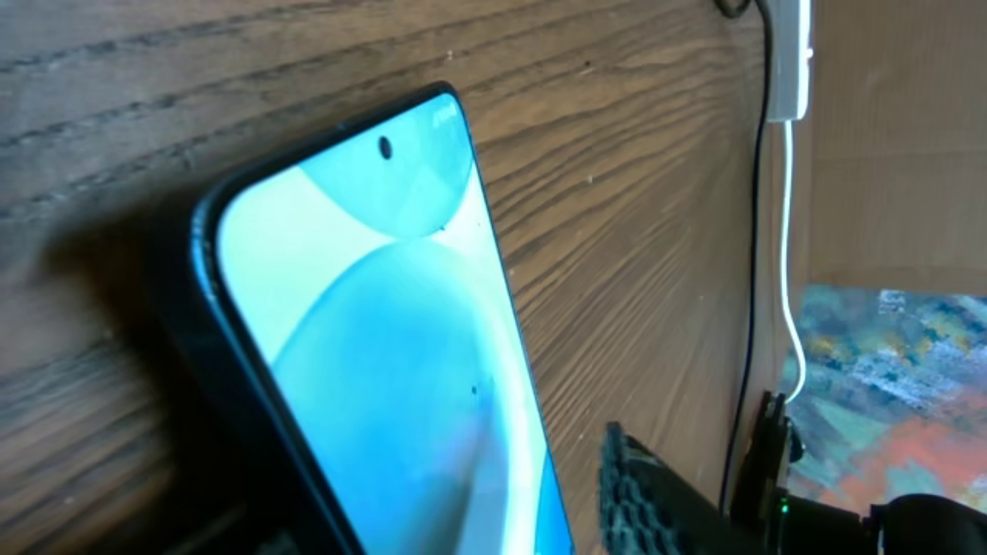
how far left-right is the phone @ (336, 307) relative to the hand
left by 0.020m
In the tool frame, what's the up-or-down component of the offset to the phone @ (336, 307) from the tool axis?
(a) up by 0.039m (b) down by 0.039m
a
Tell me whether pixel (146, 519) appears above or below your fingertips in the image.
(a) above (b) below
b
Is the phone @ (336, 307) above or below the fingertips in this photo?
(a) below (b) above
b
